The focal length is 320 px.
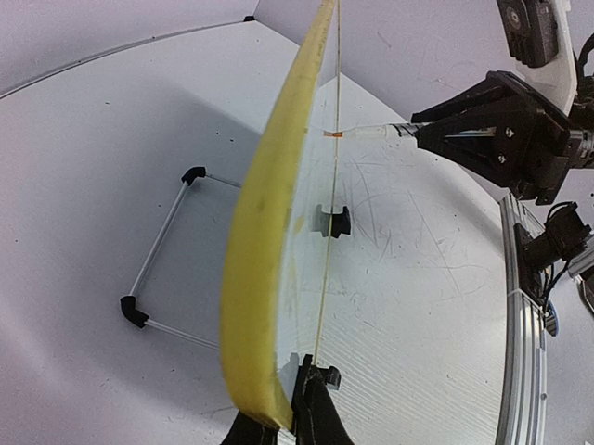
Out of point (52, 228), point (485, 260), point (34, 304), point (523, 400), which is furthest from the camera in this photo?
point (485, 260)

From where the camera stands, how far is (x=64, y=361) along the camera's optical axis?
16.4cm

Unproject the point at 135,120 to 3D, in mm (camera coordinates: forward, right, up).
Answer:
(318, -174, 109)

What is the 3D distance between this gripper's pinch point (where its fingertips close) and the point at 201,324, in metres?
0.151

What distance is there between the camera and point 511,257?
1.600 feet

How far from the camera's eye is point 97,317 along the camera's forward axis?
193mm

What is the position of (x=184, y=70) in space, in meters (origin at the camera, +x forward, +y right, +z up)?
(0.412, -0.153, 0.213)

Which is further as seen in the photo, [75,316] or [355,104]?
[355,104]

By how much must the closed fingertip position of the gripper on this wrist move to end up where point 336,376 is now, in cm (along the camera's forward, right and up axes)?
(11.1, 3.3, -6.3)

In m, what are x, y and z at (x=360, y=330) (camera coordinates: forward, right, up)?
(0.279, 0.067, -0.107)

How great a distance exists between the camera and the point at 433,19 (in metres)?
0.507

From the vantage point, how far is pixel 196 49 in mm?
463

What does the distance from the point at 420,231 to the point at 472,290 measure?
11.8cm

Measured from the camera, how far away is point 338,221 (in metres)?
0.323

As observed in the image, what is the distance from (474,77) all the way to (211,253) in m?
0.609

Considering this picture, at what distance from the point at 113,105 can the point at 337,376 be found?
36.4cm

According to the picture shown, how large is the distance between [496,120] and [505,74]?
7.0 cm

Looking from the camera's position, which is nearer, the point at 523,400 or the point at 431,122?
the point at 431,122

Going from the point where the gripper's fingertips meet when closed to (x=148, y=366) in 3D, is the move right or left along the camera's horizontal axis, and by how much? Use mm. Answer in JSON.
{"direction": "left", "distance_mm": 99}

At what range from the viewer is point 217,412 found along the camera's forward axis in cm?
19.1

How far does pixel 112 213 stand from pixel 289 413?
24.2 centimetres

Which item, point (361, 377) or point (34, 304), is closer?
point (34, 304)

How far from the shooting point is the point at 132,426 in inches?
6.29

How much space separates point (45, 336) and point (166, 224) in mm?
140

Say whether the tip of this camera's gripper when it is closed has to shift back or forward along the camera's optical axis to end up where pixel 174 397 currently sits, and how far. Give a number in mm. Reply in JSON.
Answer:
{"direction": "forward", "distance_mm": 91}

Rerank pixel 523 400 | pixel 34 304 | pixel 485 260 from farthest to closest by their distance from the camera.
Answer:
pixel 485 260
pixel 523 400
pixel 34 304

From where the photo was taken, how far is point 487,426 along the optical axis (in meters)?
0.262
